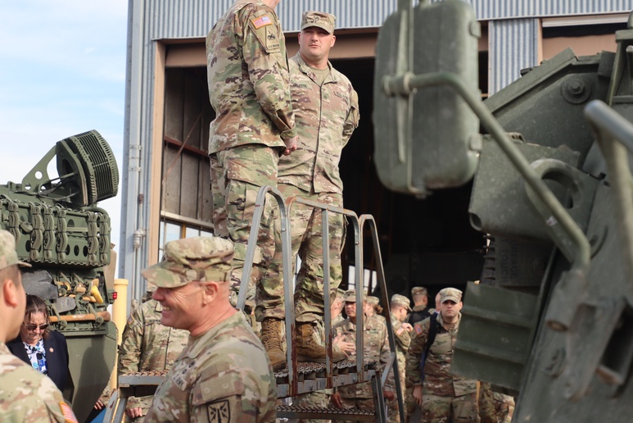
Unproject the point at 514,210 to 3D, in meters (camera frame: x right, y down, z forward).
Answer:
(0.69, 0.00, 3.52)

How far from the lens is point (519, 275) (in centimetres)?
391

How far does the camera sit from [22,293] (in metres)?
3.31

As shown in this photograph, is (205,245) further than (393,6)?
No

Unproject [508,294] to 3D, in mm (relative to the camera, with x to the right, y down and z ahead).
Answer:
(659, 286, 3485)

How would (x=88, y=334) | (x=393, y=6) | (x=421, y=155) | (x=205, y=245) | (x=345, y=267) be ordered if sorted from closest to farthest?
1. (x=421, y=155)
2. (x=205, y=245)
3. (x=88, y=334)
4. (x=393, y=6)
5. (x=345, y=267)

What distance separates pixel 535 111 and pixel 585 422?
188 centimetres

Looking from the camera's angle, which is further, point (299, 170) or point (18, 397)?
point (299, 170)

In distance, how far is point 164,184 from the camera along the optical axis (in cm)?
1561

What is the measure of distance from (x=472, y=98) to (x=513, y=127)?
1869 millimetres

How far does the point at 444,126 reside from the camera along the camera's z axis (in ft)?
8.11

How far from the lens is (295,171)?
6205 millimetres

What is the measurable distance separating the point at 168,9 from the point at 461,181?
13053mm

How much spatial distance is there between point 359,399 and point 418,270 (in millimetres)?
10566

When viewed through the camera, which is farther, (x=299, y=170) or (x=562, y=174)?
(x=299, y=170)

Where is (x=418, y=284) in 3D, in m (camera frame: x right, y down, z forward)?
(2.10, 1.48, 20.79)

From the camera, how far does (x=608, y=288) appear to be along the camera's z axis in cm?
267

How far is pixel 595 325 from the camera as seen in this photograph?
247 centimetres

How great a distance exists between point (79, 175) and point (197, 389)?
9439mm

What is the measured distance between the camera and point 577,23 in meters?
13.6

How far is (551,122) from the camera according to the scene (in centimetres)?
418

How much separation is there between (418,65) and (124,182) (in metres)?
12.6

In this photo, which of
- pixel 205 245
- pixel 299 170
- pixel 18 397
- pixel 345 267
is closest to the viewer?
pixel 18 397
